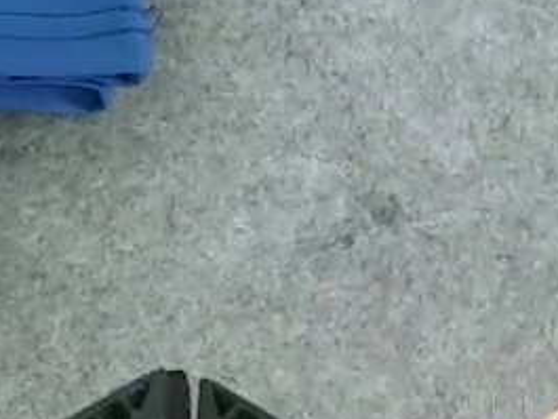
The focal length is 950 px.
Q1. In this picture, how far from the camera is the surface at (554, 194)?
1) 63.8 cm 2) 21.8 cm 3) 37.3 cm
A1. 3)

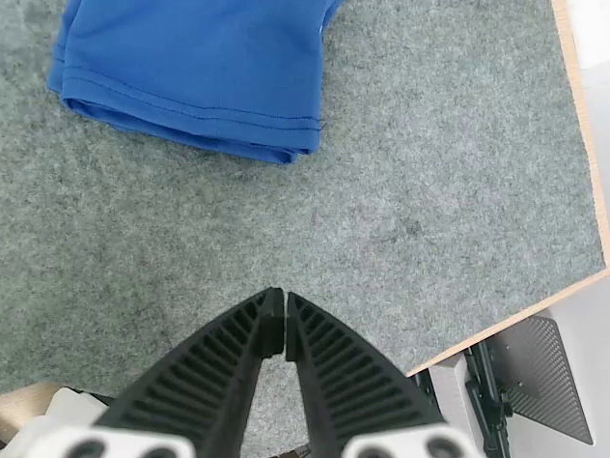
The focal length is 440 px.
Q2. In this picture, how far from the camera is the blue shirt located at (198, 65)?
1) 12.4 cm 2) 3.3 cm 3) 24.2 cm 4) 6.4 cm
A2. 3)

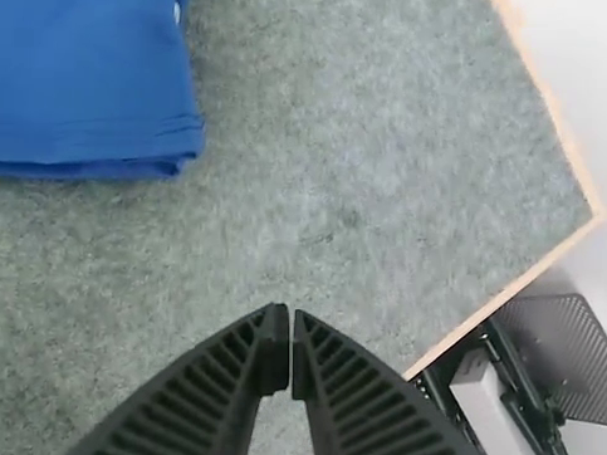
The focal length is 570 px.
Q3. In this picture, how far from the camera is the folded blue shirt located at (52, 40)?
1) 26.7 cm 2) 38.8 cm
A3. 1)

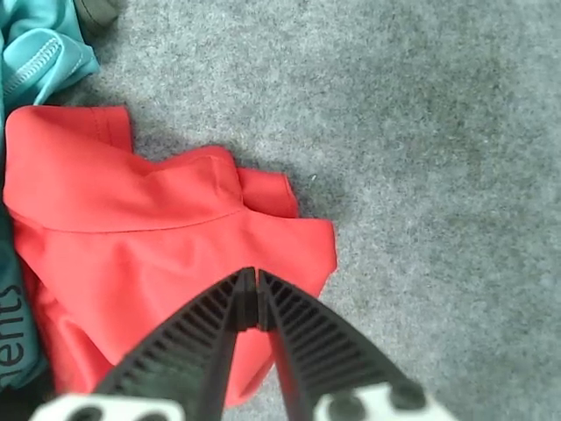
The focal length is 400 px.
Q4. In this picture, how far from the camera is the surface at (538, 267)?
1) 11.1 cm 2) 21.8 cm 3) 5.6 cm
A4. 2)

